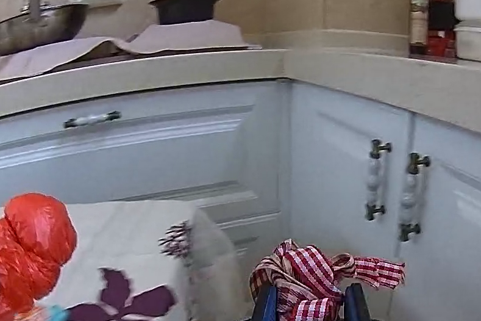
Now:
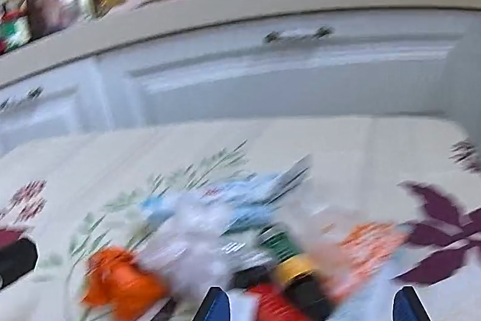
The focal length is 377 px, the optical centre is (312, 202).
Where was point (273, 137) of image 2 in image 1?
hidden
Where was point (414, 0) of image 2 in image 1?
[200, 77]
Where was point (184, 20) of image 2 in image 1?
[0, 107]
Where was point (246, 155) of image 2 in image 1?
hidden
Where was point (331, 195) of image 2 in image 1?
hidden
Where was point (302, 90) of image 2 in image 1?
[100, 170]
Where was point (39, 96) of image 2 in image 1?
out of view
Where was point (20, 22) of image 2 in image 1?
out of view
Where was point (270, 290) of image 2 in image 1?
out of view
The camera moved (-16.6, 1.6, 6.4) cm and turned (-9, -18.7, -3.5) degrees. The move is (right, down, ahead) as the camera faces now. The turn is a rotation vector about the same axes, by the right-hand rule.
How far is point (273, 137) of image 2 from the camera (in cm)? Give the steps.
In image 1: hidden, so can't triangulate
Estimated depth ≈ 41.8 cm
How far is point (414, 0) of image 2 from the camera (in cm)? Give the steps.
In image 1: (200, 77)
Lens distortion: too large to triangulate
Estimated depth ≈ 60.1 cm
